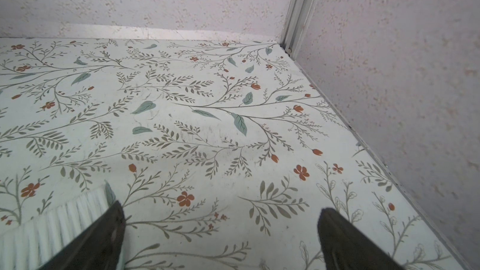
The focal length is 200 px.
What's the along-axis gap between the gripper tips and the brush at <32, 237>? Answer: 3.5 centimetres
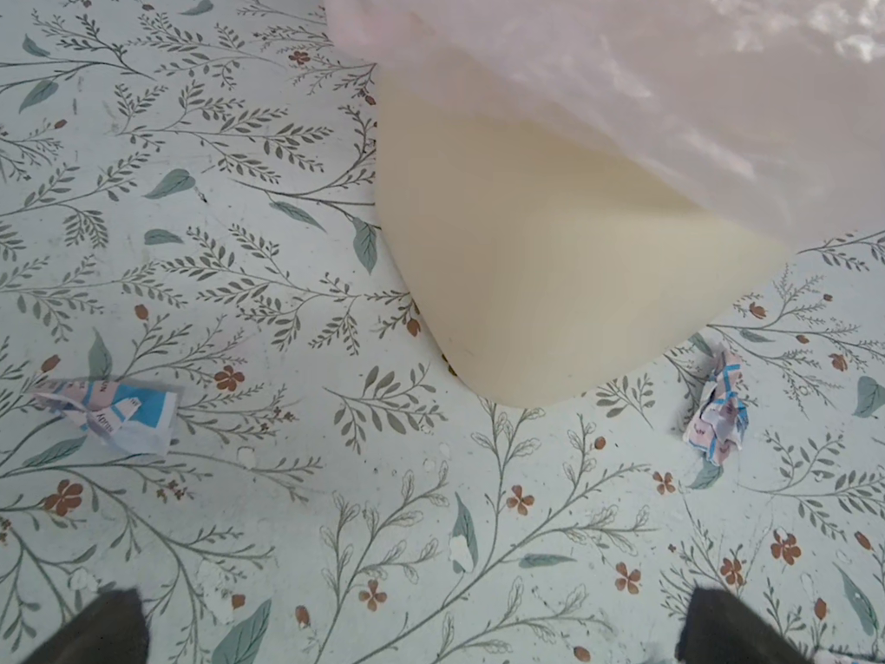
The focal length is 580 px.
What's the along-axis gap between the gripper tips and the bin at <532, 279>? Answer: 13.5 centimetres
